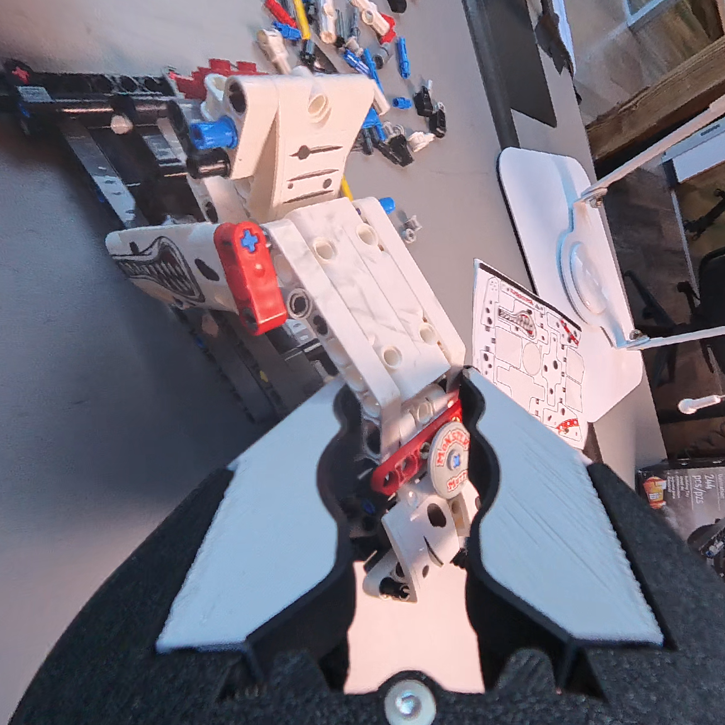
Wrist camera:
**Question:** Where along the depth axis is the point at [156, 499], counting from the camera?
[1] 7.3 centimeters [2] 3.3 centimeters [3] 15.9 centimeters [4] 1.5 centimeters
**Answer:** 3

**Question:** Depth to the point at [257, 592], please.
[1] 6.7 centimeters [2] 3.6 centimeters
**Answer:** 1

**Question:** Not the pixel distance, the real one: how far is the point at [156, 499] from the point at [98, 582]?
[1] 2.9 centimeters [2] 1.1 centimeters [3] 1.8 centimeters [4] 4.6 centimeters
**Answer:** 1

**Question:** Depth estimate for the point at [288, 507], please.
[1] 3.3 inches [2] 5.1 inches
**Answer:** 1

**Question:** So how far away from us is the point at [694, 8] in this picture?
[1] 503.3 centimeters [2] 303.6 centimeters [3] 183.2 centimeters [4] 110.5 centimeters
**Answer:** 1

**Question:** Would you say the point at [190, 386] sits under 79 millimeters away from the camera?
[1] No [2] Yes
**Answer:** 1

